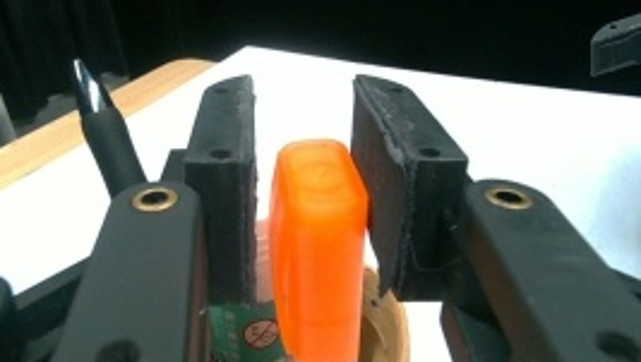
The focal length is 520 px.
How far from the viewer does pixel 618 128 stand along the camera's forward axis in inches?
14.61

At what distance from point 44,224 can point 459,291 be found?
28.3 cm

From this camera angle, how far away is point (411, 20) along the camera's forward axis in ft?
3.58

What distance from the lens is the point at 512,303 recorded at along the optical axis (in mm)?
63

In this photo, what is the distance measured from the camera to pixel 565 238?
0.07 m

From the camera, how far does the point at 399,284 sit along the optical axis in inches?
3.58

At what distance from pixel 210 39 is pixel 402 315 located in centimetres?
139.7

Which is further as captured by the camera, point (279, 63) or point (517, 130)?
point (279, 63)

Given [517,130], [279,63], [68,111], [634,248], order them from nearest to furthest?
[634,248] < [517,130] < [279,63] < [68,111]

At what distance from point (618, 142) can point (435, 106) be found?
0.12 meters

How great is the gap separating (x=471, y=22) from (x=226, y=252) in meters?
1.04

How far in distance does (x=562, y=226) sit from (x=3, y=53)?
2.17 meters

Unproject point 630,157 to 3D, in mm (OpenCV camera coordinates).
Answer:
(192, -15, 340)

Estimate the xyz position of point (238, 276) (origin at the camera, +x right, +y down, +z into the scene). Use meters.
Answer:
(-0.014, 0.016, 0.087)

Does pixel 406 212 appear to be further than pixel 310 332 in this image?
No

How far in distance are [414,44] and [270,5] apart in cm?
38.4

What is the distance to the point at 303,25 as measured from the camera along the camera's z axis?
4.049 feet

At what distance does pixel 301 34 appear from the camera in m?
1.25

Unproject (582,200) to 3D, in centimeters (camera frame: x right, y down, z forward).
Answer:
(14.5, 1.0, 30.4)

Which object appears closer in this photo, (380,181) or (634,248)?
(380,181)

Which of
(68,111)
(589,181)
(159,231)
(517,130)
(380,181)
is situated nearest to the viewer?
(159,231)

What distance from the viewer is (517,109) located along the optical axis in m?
0.40

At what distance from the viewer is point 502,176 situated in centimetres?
32.6
